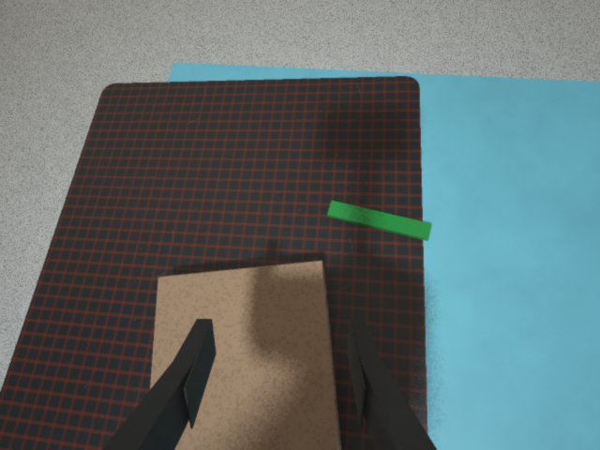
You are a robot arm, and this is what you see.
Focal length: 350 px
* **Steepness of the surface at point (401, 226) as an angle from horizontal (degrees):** 1 deg
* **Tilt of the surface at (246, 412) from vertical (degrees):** 90 deg
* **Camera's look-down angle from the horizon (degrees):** 69 deg
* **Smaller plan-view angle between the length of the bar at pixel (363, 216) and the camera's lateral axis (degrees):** 18 deg
